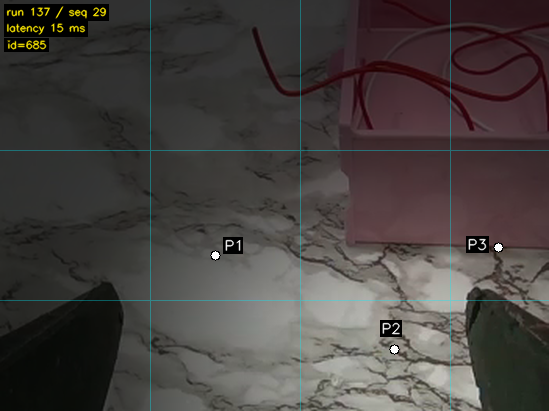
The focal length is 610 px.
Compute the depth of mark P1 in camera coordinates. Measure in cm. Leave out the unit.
27.2

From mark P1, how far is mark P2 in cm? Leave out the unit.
8.8

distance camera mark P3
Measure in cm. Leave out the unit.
25.8

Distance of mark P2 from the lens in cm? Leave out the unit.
23.6

